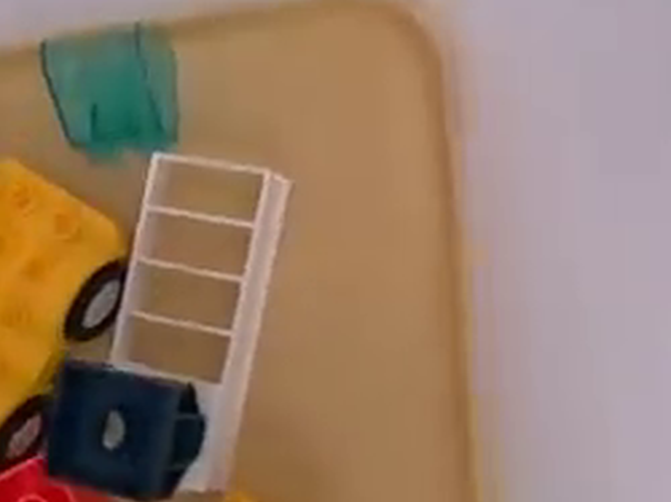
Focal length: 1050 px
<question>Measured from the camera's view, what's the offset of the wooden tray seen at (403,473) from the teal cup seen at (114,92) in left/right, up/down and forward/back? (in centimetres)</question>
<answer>8.6 cm right, then 11.5 cm down, then 1.9 cm back</answer>
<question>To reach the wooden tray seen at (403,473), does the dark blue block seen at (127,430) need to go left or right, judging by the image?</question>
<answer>Right</answer>
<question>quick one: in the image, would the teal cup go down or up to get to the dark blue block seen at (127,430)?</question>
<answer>Down</answer>
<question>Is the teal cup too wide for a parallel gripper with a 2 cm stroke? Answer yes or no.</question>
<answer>Yes</answer>
